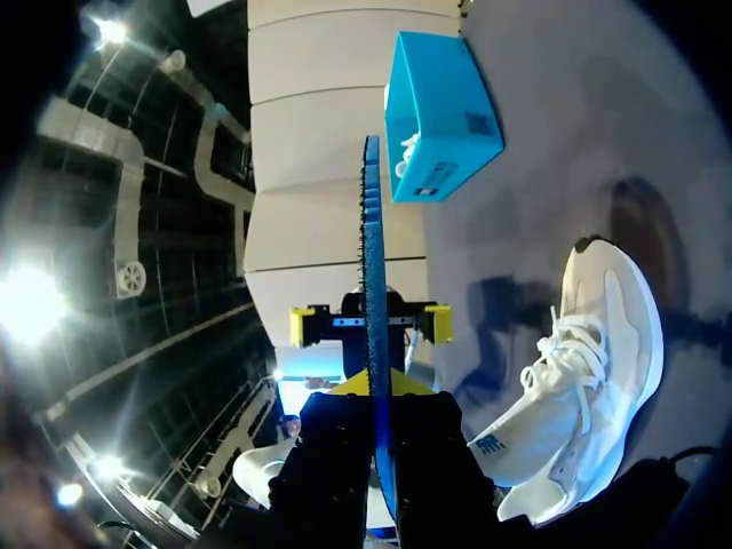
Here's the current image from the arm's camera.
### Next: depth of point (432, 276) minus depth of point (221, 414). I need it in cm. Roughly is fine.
approximately -409 centimetres

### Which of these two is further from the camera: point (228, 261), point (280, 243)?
point (228, 261)

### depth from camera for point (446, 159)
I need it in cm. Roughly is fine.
approximately 37 centimetres

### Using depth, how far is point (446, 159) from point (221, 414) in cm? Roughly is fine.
approximately 761 centimetres

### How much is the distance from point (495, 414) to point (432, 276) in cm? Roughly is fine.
approximately 52 centimetres

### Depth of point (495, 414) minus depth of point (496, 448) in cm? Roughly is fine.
approximately 27 centimetres

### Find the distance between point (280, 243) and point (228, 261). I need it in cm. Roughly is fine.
approximately 542 centimetres

